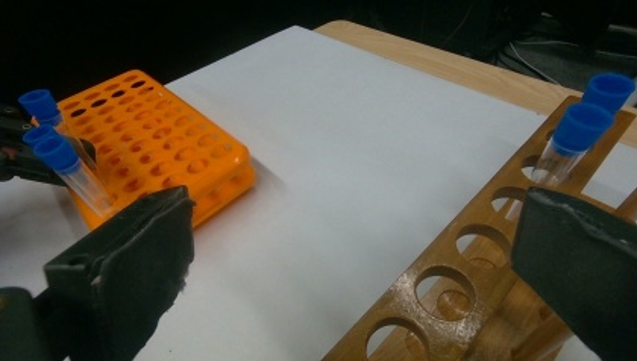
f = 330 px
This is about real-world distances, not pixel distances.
I want to know how far the spot at (325,298) is from the spot at (287,325). Tell me briefly.
About 30 millimetres apart.
The spot at (621,41) — depth? Tell me briefly.
1553 millimetres from the camera.
Checking: how far is the spot at (325,298) from my camera right now? Tell me briefly.
The spot at (325,298) sits about 223 millimetres away.
Depth to the spot at (288,301), please. Tell me briefly.
Approximately 225 millimetres.
Distance of the spot at (287,325) from the lens? Tell me briefly.
I'd estimate 214 millimetres.
Depth reading at the spot at (425,313)? Tell me briefly.
It's 126 millimetres away.
Along the viewing direction, how far away is the spot at (185,61)? Tell me briefly.
Roughly 1106 millimetres.
